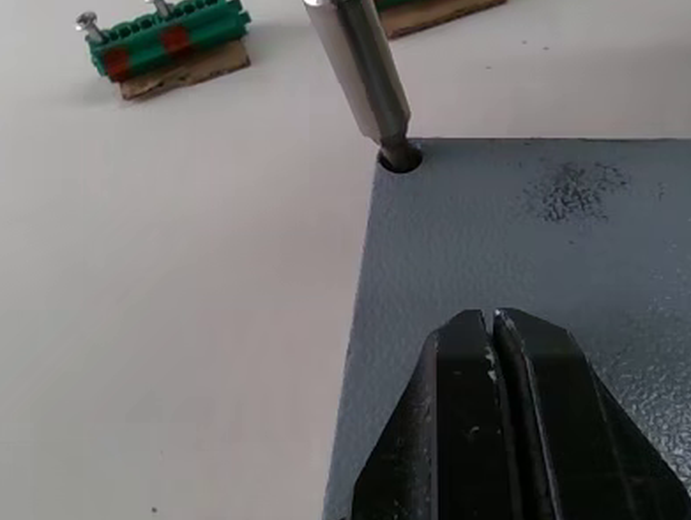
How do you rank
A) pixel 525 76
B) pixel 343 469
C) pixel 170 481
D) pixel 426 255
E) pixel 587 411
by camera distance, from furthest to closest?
pixel 525 76 → pixel 170 481 → pixel 426 255 → pixel 343 469 → pixel 587 411

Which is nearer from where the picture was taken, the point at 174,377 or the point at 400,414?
the point at 400,414

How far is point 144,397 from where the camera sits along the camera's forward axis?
0.173 m

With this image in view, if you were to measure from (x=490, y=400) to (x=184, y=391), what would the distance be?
0.115 m

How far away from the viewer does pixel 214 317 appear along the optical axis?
0.595 ft

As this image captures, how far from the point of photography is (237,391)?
0.554ft

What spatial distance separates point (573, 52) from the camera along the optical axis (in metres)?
0.209

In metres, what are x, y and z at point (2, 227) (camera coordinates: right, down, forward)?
(-0.098, -0.009, 0.211)

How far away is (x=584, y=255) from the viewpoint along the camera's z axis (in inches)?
4.33

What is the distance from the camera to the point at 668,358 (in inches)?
3.91

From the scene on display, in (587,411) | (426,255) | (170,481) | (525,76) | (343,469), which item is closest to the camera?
(587,411)

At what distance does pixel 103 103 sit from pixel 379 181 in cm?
13.8

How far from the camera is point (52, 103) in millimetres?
235

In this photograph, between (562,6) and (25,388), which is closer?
(25,388)

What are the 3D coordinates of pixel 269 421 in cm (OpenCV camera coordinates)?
(-1.7, 3.8, 16.4)

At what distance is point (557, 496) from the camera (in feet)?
0.192

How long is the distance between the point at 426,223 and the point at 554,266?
0.91 inches

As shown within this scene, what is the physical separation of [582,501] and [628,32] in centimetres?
18.9

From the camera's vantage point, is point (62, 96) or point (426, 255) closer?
point (426, 255)

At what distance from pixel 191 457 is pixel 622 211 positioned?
10.9cm

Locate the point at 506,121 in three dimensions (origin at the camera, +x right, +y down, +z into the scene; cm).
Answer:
(4.7, -4.0, 19.9)

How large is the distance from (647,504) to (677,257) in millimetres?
59

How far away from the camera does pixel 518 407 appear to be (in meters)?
0.077
